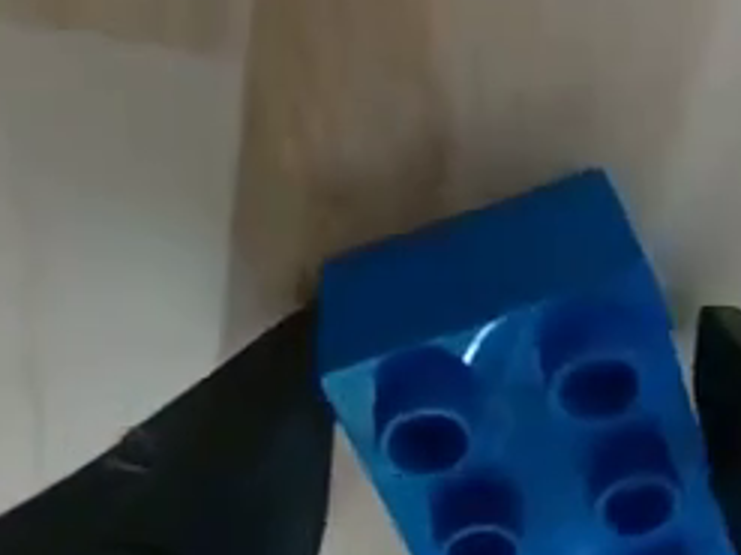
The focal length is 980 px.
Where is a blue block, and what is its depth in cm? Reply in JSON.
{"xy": [493, 319], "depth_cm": 8.6}
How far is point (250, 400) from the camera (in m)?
0.080
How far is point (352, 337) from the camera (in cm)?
9.1
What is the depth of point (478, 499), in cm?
9.5
